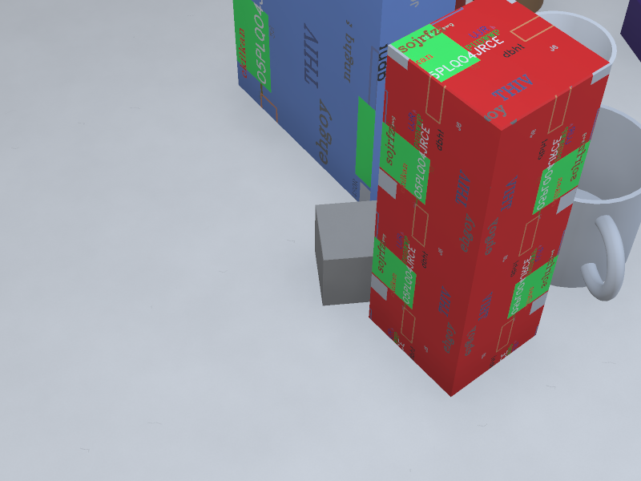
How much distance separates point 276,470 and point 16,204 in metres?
0.27

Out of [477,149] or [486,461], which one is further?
[486,461]

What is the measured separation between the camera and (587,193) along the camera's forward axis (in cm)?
70.5

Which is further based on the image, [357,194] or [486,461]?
[357,194]

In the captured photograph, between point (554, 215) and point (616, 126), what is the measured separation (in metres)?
0.15

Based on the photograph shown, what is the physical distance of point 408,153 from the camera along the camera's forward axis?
1.676ft

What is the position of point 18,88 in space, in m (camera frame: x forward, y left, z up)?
(0.779, 0.228, 0.115)

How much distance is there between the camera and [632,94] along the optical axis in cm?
77.9

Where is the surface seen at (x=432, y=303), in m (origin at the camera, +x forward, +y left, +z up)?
(0.565, -0.061, -0.034)

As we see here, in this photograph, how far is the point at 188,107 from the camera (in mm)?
766

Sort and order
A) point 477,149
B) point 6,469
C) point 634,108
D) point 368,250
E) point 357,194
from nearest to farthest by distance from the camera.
point 477,149
point 6,469
point 368,250
point 357,194
point 634,108

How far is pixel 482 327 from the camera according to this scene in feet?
1.86

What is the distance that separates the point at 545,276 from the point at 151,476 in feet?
0.81

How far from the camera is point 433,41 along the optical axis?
0.48 metres

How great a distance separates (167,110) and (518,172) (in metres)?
0.36

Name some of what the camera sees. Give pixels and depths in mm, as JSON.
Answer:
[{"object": "block", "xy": [344, 251], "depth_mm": 616}]

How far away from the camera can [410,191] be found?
52.7cm

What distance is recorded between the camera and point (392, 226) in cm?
56.0
